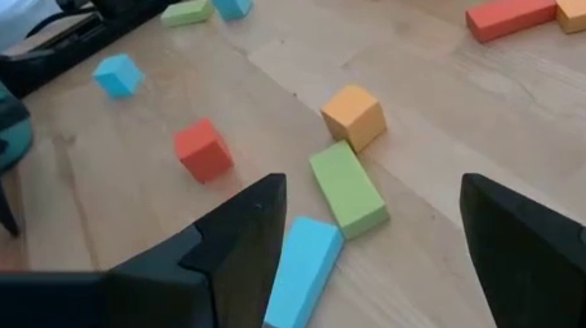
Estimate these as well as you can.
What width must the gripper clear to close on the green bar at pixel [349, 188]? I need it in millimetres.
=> Just about 28mm.
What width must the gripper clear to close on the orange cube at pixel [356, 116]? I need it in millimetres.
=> Just about 42mm.
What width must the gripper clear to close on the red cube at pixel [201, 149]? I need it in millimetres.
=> Just about 33mm.
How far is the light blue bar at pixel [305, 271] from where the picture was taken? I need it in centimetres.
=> Its depth is about 22.4cm.
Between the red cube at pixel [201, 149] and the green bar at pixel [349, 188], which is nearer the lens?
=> I'd say the green bar.
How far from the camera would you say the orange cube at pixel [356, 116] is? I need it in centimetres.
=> It's roughly 27.2cm from the lens.
